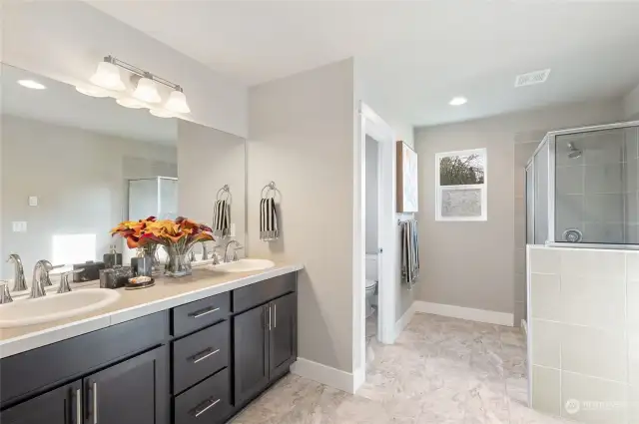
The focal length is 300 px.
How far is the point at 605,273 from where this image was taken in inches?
70.8

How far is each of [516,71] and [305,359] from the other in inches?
109

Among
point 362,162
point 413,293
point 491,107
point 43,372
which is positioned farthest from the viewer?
point 413,293

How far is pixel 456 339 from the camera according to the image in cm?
304

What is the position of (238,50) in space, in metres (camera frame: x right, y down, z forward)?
(-0.55, -1.10, 2.04)

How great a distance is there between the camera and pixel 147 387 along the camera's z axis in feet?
4.39

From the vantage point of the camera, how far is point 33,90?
1.47 m

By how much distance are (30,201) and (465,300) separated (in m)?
4.02

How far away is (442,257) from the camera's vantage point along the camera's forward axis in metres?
3.78

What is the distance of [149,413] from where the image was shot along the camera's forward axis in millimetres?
1344

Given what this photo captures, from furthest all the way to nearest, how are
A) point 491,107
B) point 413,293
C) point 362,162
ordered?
point 413,293 > point 491,107 > point 362,162

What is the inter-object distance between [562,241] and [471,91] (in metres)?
1.48

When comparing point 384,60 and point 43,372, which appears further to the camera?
point 384,60

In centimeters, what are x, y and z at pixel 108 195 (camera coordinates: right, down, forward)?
(-126, -10, 180)

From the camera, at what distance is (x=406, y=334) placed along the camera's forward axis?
10.4ft

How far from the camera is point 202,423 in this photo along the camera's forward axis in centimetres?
158

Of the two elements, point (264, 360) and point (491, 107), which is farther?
point (491, 107)

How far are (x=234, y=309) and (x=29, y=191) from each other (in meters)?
1.20

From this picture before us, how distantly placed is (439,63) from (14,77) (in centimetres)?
249

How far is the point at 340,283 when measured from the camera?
219cm

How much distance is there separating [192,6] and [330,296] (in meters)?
2.00

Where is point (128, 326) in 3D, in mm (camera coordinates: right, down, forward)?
(-806, 484, 1269)

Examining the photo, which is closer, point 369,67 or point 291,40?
point 291,40
